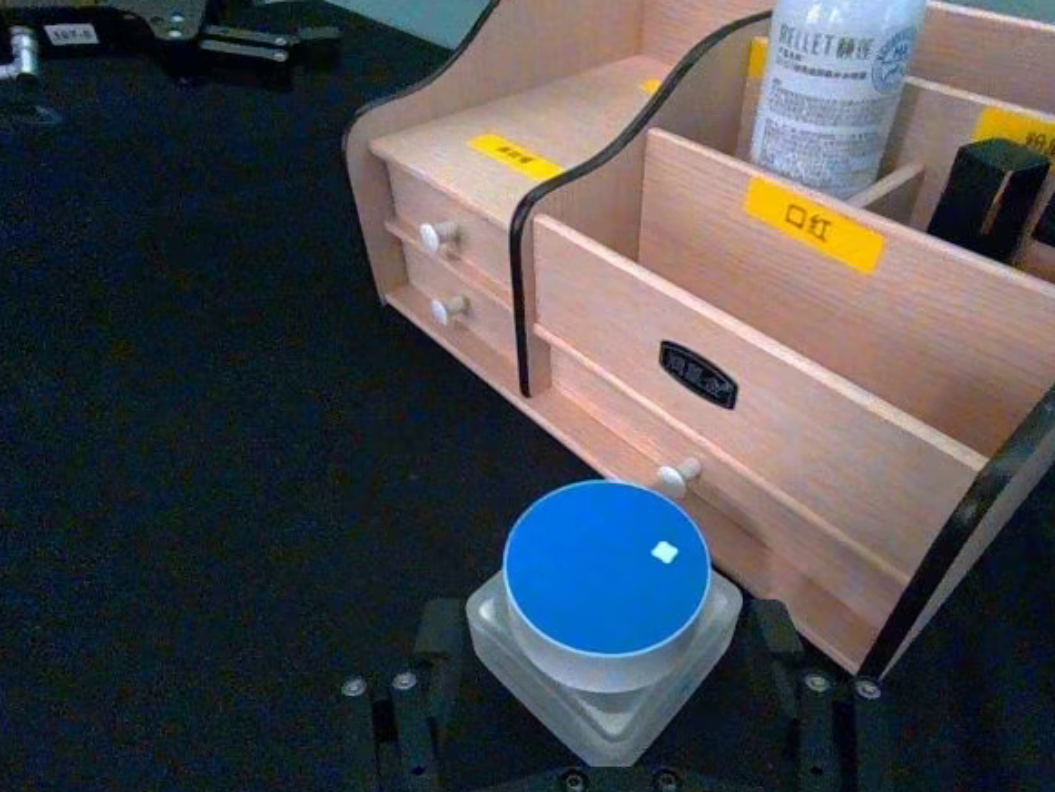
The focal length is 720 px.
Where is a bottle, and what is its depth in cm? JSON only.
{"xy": [848, 15], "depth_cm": 20.3}
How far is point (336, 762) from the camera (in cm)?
20.3
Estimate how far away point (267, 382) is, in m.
0.32
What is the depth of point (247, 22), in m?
0.73
